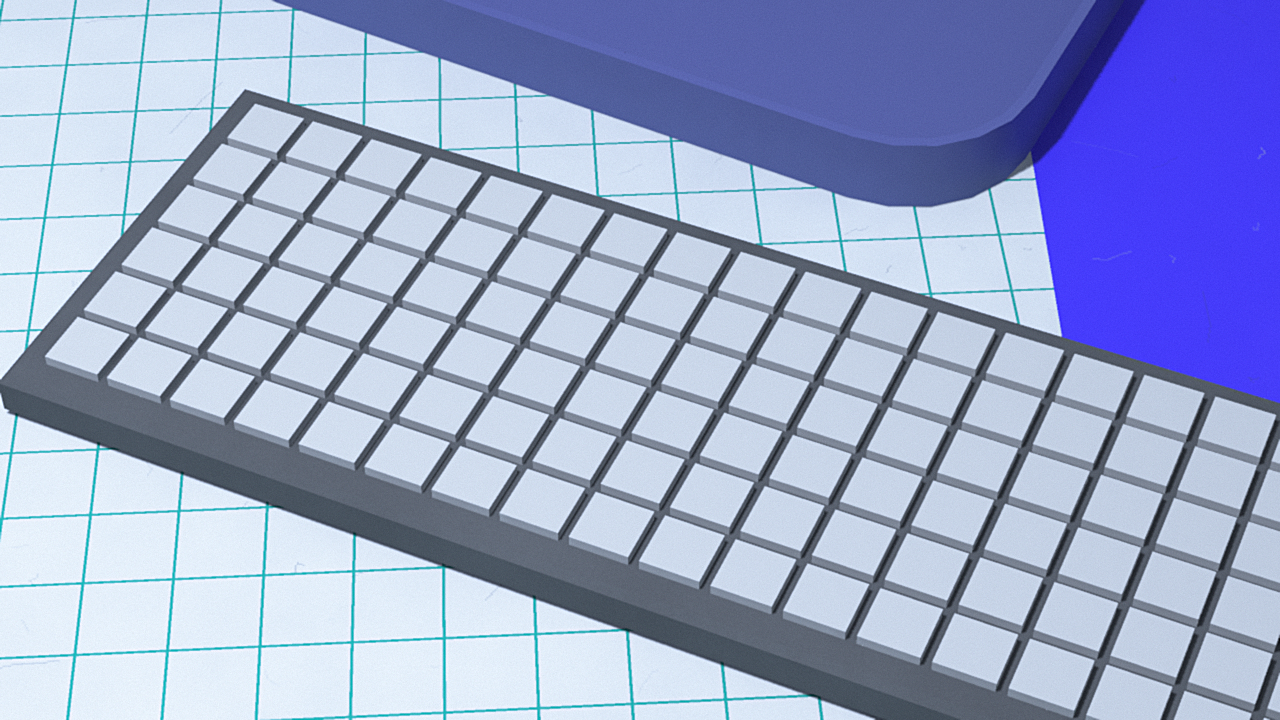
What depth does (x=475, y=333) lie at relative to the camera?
0.708 metres

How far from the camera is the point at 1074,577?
0.650 meters

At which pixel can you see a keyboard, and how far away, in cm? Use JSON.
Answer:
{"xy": [681, 431], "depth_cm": 68.4}

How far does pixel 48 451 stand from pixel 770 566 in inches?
7.70

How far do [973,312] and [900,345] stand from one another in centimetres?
2.6

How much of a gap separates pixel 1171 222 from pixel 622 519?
7.91 inches

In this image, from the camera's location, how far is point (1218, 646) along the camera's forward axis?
0.636 metres

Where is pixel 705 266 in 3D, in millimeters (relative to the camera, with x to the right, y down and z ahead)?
(18, -25, 726)

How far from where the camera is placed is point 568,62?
2.584ft

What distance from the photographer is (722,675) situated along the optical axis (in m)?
0.651

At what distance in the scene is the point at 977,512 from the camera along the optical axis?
2.181 ft

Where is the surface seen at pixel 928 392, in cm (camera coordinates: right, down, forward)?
(7.5, 0.8, 69.3)

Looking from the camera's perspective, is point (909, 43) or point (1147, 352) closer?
point (1147, 352)

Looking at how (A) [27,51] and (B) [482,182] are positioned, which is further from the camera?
(A) [27,51]

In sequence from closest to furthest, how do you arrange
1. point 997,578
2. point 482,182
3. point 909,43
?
point 997,578 < point 482,182 < point 909,43

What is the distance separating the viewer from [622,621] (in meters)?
0.657

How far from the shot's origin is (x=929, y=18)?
82.1cm

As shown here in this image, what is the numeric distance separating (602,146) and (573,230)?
0.057 m
